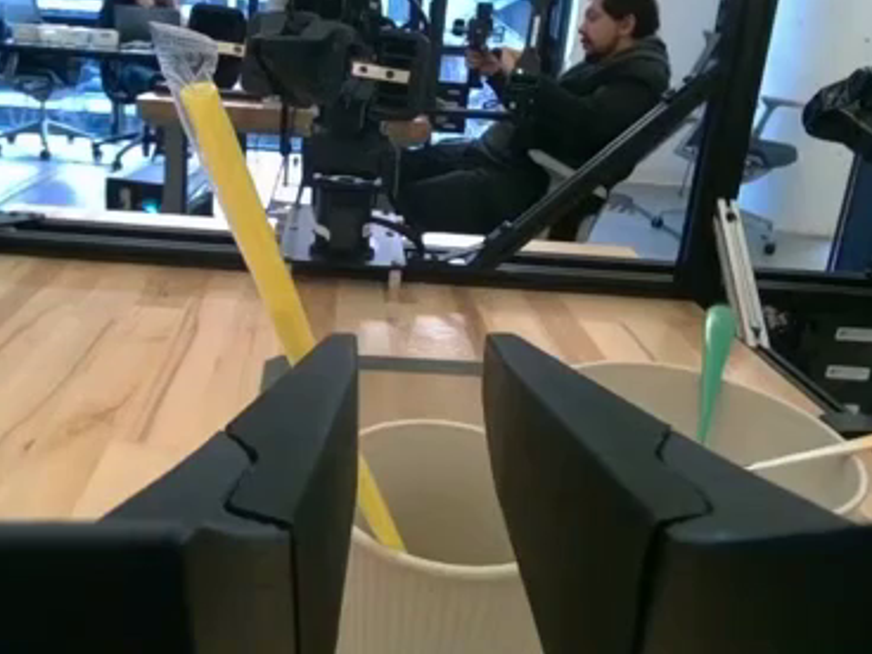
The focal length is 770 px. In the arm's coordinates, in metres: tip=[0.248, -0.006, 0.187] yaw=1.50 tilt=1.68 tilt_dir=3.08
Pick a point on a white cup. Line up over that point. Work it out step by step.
White cup: pixel (437, 607)
Where the gripper would land: below the image
Gap right in the image: about 0.017 m
Gap up in the image: about 0.089 m
Image right, in the arm's axes = (cos(yaw), sin(yaw)) = (cos(1.50), sin(1.50)) = (0.071, 0.997)
Image up, in the arm's axes = (-sin(yaw), cos(yaw)) = (-0.997, 0.071)
Move = gap right * image right + gap up * image up = 0.017 * (0.071, 0.997) + 0.089 * (-0.997, 0.071) = (-0.088, 0.023) m
New position = tip + move = (0.248, -0.006) + (-0.088, 0.023) = (0.160, 0.017) m
Length of the move = sqrt((-0.088)^2 + 0.023^2) = 0.091 m
Lined up before moving (within 0.02 m)? 0.091 >= 0.02, so no
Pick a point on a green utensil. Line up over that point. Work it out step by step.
Green utensil: pixel (721, 316)
Where the gripper would land: below the image
Gap right in the image: about 0.209 m
Gap up in the image: about 0.331 m
Image right, in the arm's axes = (cos(yaw), sin(yaw)) = (cos(1.50), sin(1.50)) = (0.071, 0.997)
Image up, in the arm's axes = (-sin(yaw), cos(yaw)) = (-0.997, 0.071)
Move = gap right * image right + gap up * image up = 0.209 * (0.071, 0.997) + 0.331 * (-0.997, 0.071) = (-0.315, 0.232) m
New position = tip + move = (0.248, -0.006) + (-0.315, 0.232) = (-0.067, 0.226) m
Length of the move = sqrt((-0.315)^2 + 0.232^2) = 0.391 m
Lined up before moving (within 0.02 m)? 0.391 >= 0.02, so no
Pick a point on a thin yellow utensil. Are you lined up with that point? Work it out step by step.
Thin yellow utensil: pixel (216, 138)
Where the gripper would land: below the image
Gap right in the image: about -0.038 m
Gap up in the image: about 0.040 m
Image right, in the arm's axes = (cos(yaw), sin(yaw)) = (cos(1.50), sin(1.50)) = (0.071, 0.997)
Image up, in the arm's axes = (-sin(yaw), cos(yaw)) = (-0.997, 0.071)
Move = gap right * image right + gap up * image up = -0.038 * (0.071, 0.997) + 0.040 * (-0.997, 0.071) = (-0.043, -0.035) m
New position = tip + move = (0.248, -0.006) + (-0.043, -0.035) = (0.205, -0.041) m
Length of the move = sqrt((-0.043)^2 + (-0.035)^2) = 0.055 m
Lined up (within 0.02 m)? 0.055 >= 0.02, so no
